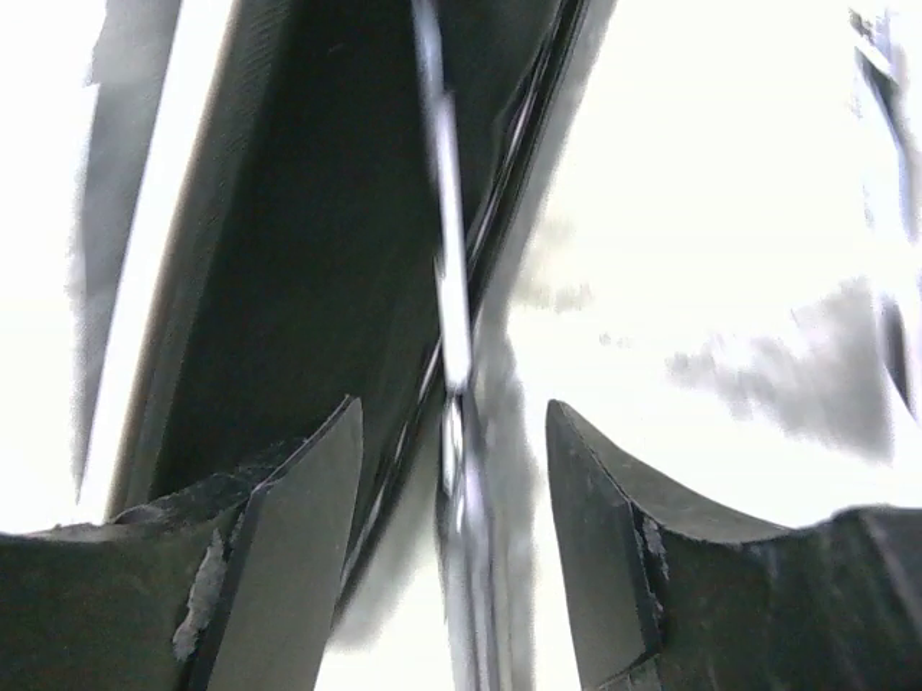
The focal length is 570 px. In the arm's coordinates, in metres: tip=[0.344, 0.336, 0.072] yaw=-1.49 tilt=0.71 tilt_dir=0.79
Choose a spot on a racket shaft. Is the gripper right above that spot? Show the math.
Racket shaft: at (445, 258)
Spot straight below the gripper: (533, 350)
Error right in the picture ≈ -0.019 m
Error up in the picture ≈ 0.034 m
Picture right, in the arm's axes = (cos(yaw), sin(yaw)) = (cos(-1.49), sin(-1.49)) = (0.081, -0.997)
Picture up, in the arm's axes = (-sin(yaw), cos(yaw)) = (0.997, 0.081)
Move = error right × picture right + error up × picture up = -0.019 × (0.081, -0.997) + 0.034 × (0.997, 0.081) = (0.032, 0.022) m
Target = tip + move = (0.344, 0.336) + (0.032, 0.022) = (0.376, 0.358) m
Length of the move = √(0.032² + 0.022²) = 0.039 m
Lined up (within 0.02 m)? 0.039 ≥ 0.02, so no
